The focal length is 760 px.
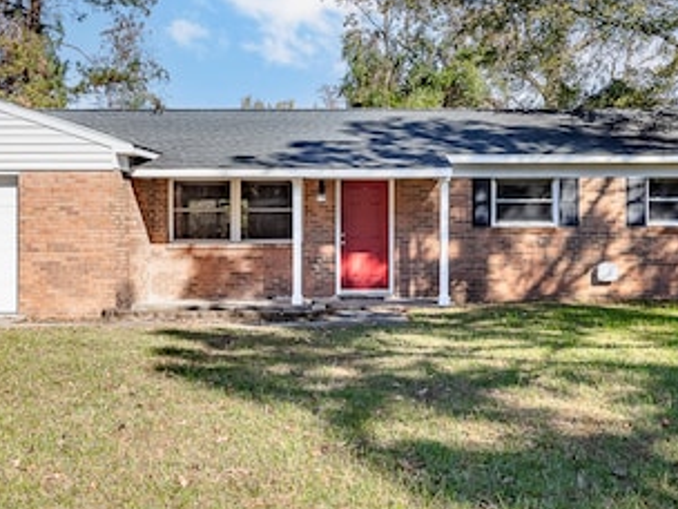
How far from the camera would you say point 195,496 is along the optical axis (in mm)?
4364

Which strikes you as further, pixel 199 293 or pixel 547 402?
pixel 199 293

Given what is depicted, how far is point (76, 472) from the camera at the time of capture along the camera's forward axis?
4.77 metres

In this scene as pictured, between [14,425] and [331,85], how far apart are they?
29.0 metres

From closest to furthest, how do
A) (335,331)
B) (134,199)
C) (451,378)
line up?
(451,378)
(335,331)
(134,199)

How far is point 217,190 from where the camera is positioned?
14.0 meters

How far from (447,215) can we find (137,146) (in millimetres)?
5446

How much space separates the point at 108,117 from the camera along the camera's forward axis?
16.5 meters

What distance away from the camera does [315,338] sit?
9951 millimetres

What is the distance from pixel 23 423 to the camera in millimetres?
5848

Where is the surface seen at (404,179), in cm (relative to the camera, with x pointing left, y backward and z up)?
(-123, -1399, 140)

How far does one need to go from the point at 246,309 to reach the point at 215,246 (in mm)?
1788

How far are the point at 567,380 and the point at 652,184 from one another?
26.4ft

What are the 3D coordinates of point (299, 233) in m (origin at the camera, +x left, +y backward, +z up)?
(0.68, -13.44, 0.38)

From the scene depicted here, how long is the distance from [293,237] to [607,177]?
5863 mm

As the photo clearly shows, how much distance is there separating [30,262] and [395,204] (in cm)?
639

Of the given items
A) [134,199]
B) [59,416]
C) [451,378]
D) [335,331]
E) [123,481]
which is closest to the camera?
[123,481]

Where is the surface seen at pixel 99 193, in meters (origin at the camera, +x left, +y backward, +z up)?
(3.83, -12.19, 0.99)

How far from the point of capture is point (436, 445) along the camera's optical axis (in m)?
5.20

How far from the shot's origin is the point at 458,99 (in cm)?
2662

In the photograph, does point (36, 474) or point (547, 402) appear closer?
point (36, 474)

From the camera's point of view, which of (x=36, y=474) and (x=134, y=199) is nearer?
(x=36, y=474)

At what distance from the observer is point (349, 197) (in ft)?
46.4
